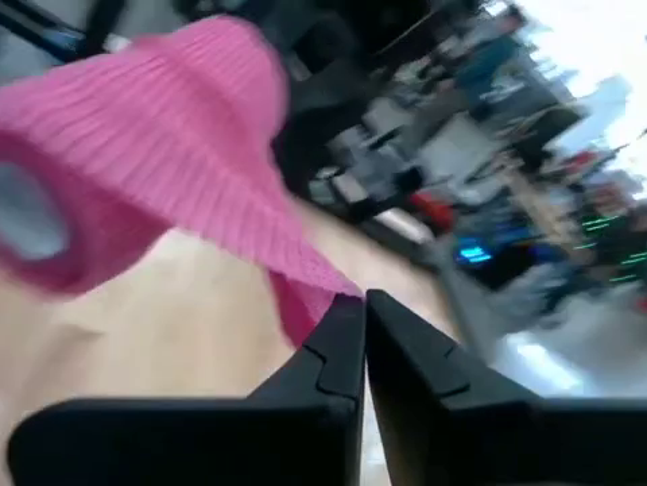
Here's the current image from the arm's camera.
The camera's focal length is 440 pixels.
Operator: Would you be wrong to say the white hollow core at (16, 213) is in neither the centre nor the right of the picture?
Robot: no
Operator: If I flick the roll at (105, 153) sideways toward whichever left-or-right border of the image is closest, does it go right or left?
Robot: left
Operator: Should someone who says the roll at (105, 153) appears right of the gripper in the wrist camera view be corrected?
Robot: yes
